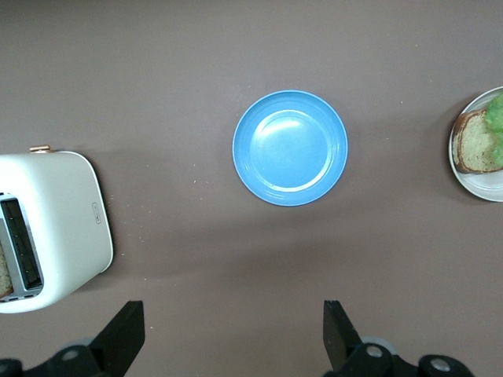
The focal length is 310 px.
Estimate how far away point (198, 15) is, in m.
0.520
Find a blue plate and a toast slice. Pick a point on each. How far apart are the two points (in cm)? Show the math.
Blue plate: at (291, 139), depth ~ 53.7 cm
Toast slice: at (474, 143), depth ~ 50.6 cm
Offset across the image ~ 30.4 cm
Depth offset = 53.7 - 50.6 = 3.1 cm
Straight-line distance = sqrt(offset across the image**2 + depth offset**2) = sqrt(30.4**2 + 3.1**2) = 30.6 cm
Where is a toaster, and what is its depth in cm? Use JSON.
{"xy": [55, 229], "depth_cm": 42.1}
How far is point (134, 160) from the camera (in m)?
0.554
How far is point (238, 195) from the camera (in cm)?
55.9
